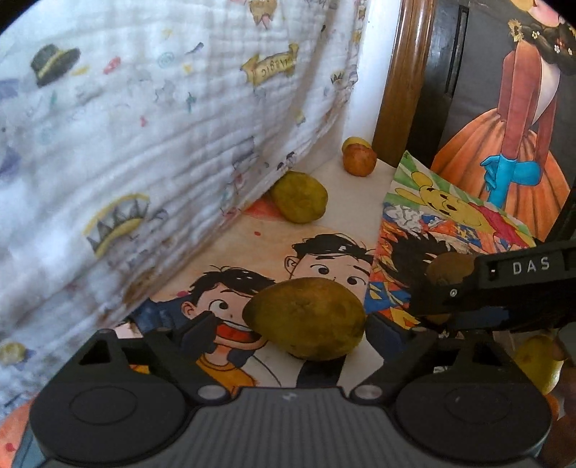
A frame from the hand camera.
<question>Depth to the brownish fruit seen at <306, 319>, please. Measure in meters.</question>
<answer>0.141 m</answer>
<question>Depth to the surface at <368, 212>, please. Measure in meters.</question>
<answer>0.359 m</answer>
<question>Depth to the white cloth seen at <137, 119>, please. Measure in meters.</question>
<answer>0.087 m</answer>
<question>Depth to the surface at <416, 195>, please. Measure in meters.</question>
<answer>0.455 m</answer>
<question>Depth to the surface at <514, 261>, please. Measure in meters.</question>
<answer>0.094 m</answer>
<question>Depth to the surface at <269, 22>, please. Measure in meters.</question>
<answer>0.123 m</answer>
